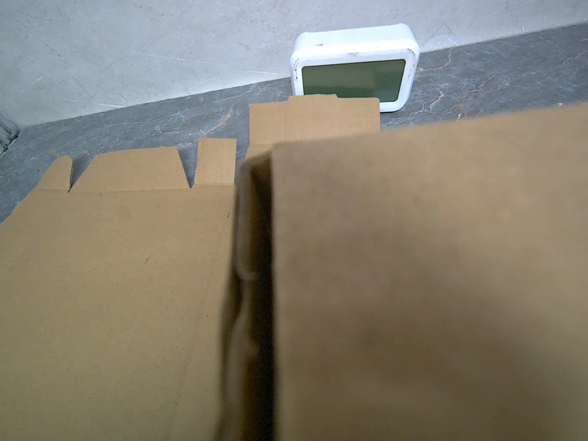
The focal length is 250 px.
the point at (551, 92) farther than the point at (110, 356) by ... 9.4 cm
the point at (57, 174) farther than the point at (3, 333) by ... 9.2 cm
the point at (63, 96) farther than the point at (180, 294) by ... 19.1 cm
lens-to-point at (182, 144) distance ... 31.9 cm
